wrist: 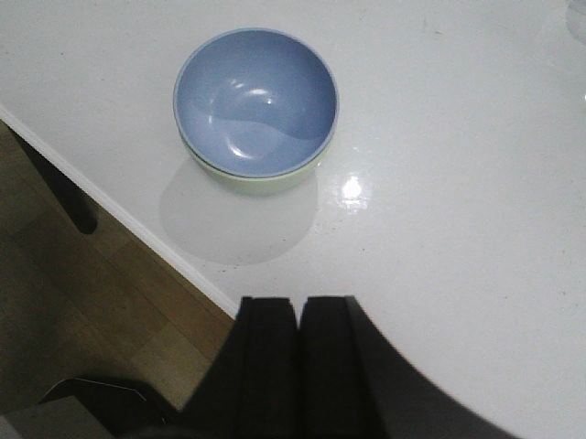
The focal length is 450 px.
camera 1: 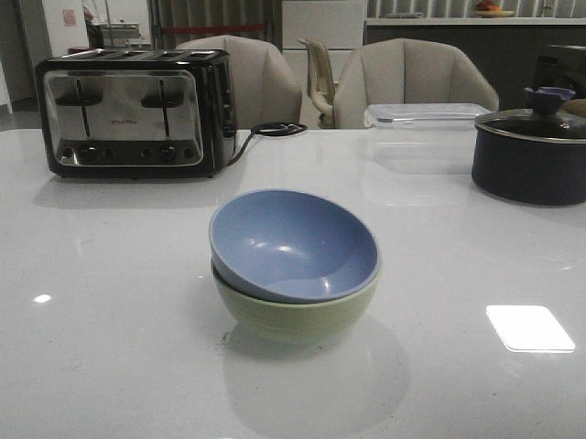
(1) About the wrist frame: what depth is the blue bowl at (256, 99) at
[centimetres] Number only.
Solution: 43
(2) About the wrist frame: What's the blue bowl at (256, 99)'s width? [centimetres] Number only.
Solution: 14
